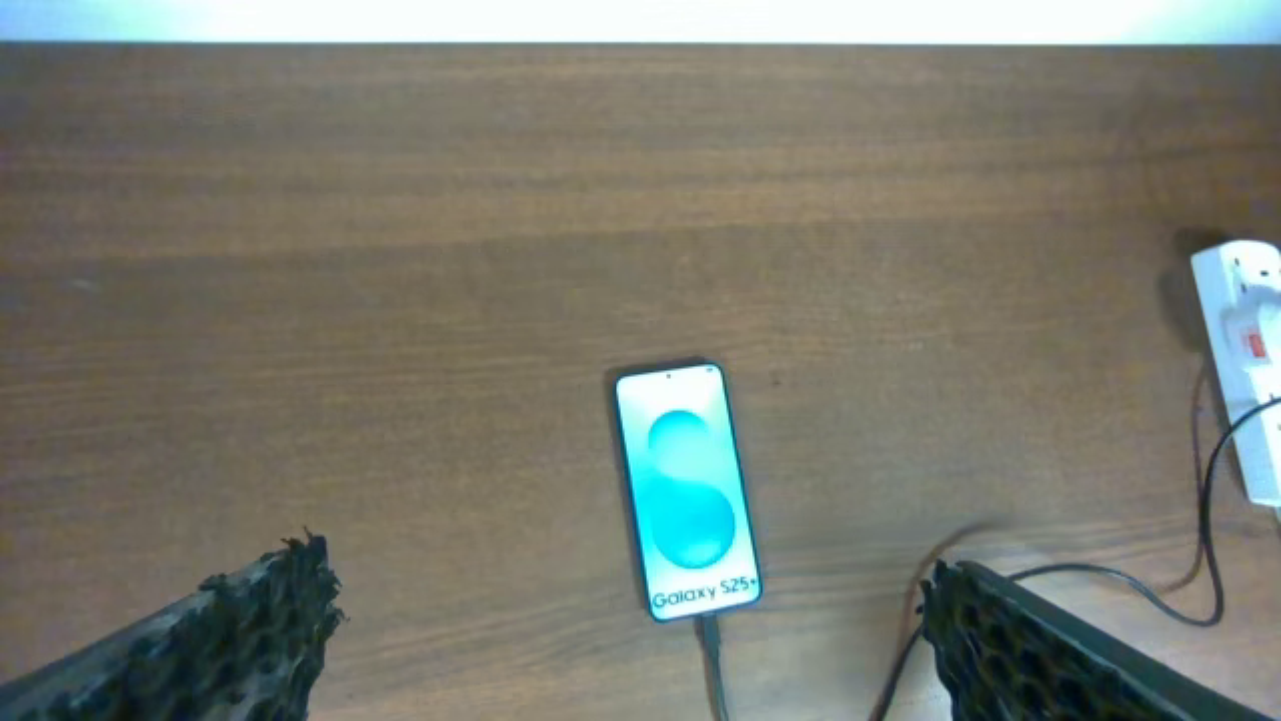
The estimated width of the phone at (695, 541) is 7.6 centimeters.
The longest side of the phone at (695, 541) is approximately 15.8 centimeters.
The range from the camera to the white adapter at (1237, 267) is 51.2 centimeters.
